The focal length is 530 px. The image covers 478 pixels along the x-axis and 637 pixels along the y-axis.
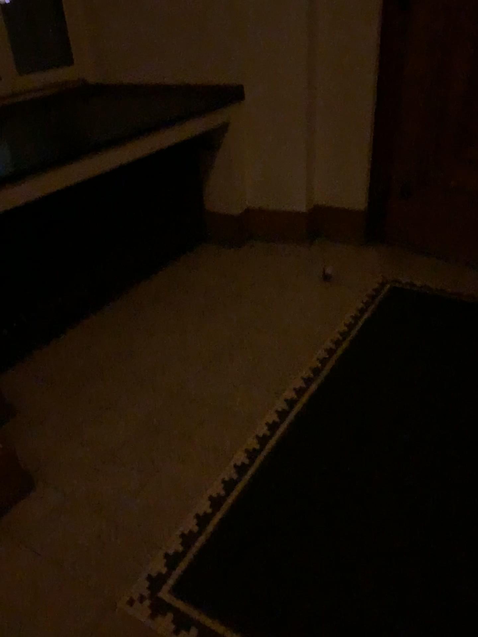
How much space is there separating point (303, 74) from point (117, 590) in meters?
2.68

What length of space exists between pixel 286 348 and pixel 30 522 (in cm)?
126

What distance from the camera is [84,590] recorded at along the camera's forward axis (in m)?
1.48

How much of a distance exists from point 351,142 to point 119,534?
250cm

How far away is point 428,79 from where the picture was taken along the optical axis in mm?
2760

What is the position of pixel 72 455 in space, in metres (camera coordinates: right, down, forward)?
(-0.61, 0.53, 1.93)

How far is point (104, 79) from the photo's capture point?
3.36 m

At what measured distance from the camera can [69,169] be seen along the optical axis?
2.19 m

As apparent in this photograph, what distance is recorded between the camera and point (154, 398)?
2176 millimetres

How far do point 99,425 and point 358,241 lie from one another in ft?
6.67

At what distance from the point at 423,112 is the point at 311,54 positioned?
2.29 ft

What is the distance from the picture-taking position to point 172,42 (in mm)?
3121

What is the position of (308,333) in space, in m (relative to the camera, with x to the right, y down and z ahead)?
(0.34, 0.10, 2.51)

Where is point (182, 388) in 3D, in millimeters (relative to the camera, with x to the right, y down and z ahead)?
(-238, 324, 2225)

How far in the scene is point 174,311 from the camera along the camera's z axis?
2744 mm

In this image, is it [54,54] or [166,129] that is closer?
[166,129]

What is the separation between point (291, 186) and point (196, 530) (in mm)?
2262

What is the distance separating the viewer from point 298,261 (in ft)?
10.3

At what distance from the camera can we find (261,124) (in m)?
3.16
